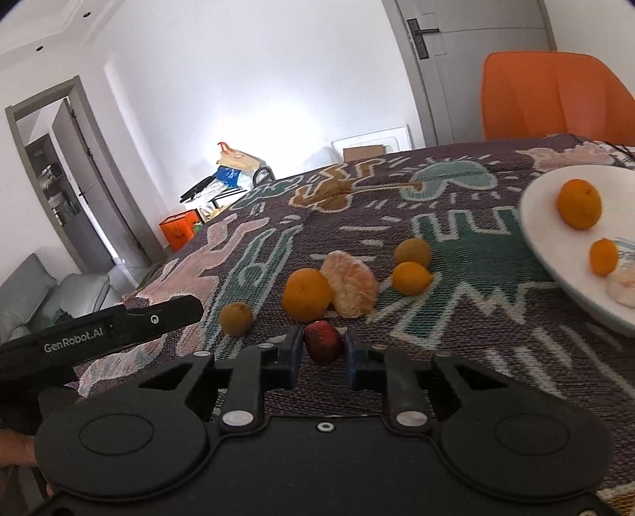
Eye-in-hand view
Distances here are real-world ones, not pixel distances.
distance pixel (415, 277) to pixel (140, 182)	2.795 m
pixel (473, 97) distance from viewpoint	1.255 m
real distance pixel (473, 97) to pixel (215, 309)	1.619 m
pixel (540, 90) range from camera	0.476 m
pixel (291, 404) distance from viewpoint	0.162 m
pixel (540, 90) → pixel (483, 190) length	0.515 m
